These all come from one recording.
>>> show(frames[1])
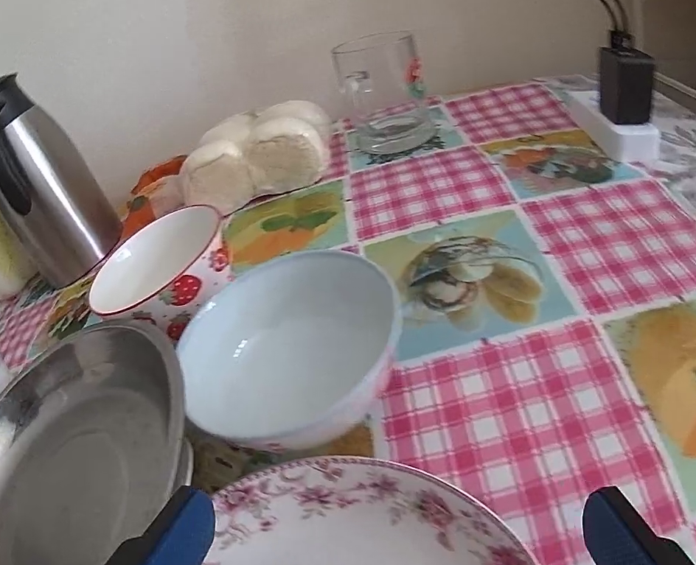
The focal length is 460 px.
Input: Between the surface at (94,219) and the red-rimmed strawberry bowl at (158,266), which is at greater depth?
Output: the surface at (94,219)
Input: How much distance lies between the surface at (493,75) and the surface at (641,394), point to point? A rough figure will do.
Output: roughly 53 centimetres
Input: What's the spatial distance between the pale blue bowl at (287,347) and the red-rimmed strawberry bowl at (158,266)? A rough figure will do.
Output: roughly 17 centimetres
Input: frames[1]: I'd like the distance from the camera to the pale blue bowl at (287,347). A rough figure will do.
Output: roughly 24 centimetres
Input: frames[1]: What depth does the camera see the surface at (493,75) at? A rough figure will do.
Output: roughly 57 centimetres
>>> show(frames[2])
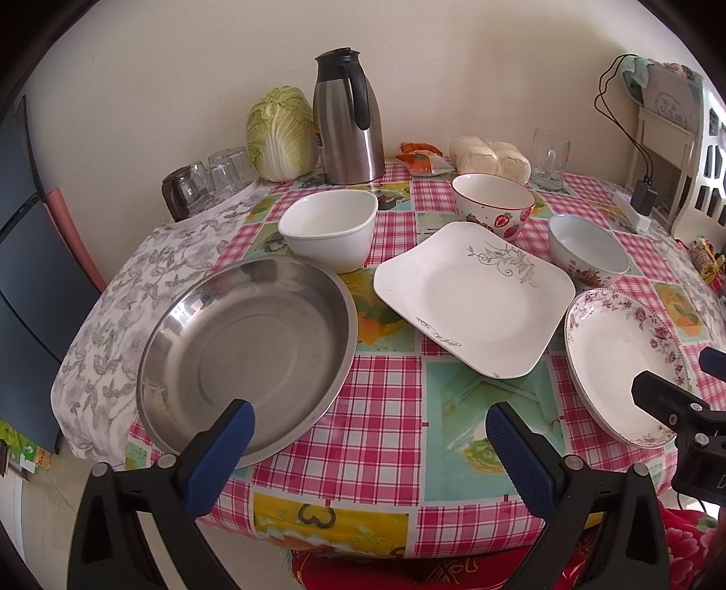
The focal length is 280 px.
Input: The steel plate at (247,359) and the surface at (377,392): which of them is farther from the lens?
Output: the steel plate at (247,359)
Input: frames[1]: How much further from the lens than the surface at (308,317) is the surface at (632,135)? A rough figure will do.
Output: roughly 7 centimetres
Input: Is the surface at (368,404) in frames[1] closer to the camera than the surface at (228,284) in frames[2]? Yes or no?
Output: yes
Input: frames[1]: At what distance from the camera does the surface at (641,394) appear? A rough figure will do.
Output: roughly 18 centimetres
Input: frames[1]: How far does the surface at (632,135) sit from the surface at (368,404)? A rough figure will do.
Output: roughly 32 centimetres
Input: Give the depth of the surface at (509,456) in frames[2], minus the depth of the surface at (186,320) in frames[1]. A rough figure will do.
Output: -20 centimetres
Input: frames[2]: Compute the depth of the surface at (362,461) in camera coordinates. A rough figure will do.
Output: roughly 18 centimetres
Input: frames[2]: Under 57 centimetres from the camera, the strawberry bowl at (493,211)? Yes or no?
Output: yes
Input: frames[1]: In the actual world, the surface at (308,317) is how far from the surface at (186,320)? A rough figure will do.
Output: roughly 9 centimetres
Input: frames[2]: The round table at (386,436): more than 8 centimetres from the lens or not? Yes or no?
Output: yes
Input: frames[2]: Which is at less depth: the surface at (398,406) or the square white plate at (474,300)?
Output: the surface at (398,406)
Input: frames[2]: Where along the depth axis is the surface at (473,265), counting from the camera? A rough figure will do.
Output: roughly 29 centimetres
